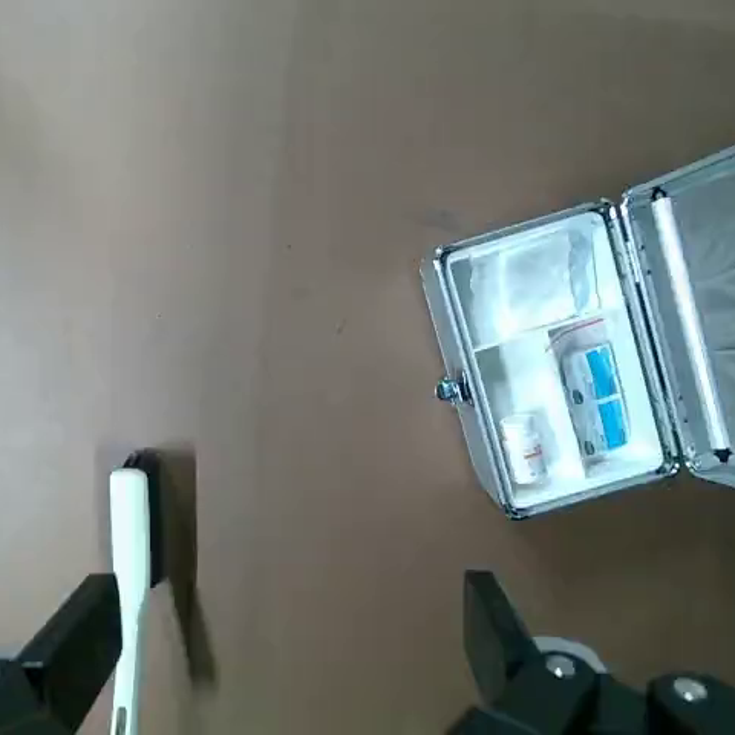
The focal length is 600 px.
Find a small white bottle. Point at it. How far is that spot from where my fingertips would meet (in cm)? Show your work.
Where the fingertips would meet: at (297, 577), depth ≈ 15.6 cm
Small white bottle: at (522, 444), depth ≈ 52.0 cm
Forward = object depth - fingertip depth = 52.0 - 15.6 = 36.4 cm
Right of the fingertips ≈ 17.8 cm
Down from the fingertips ≈ 1.1 cm
Distance = √(forward² + right² + down²) = √(36.4² + 17.8² + 1.1²) = 40.5 cm
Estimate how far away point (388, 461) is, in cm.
63.6
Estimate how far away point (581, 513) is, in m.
0.635
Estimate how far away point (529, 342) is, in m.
0.525
